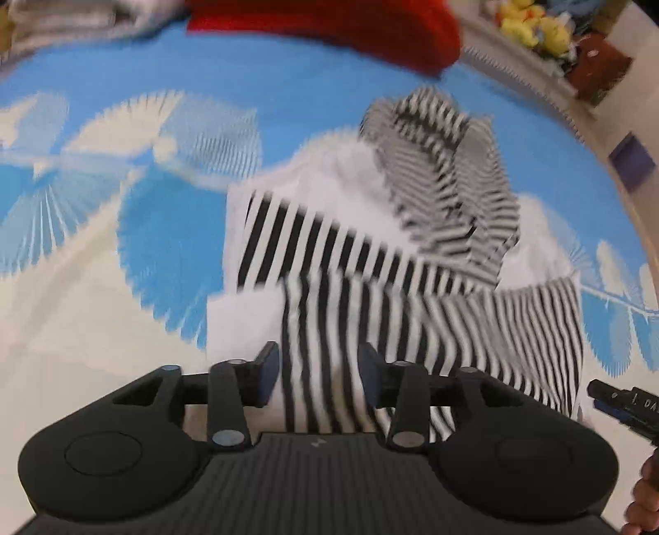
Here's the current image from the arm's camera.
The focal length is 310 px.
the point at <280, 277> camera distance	10 inches.
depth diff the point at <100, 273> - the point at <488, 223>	-5 inches.
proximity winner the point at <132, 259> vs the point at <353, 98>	The point at <132, 259>.
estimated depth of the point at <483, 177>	16 inches.
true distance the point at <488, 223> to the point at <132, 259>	16 inches.
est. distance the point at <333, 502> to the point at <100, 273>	11 inches.
